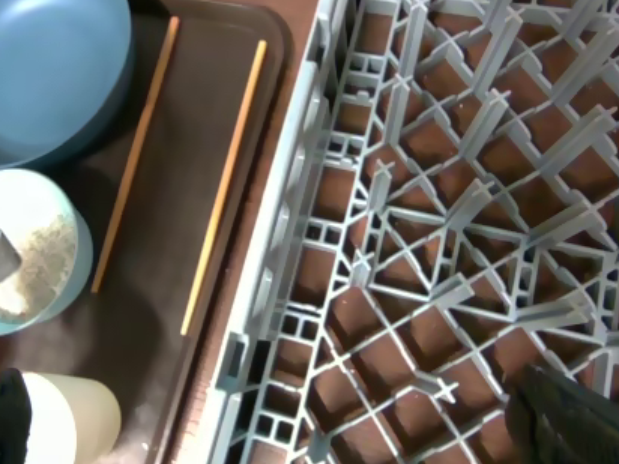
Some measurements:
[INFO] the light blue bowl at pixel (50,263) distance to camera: 35 centimetres
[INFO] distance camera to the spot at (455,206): 31 centimetres
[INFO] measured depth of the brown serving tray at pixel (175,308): 35 centimetres
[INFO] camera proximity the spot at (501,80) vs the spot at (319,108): the spot at (319,108)
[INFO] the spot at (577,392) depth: 8 centimetres
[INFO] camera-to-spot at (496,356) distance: 33 centimetres
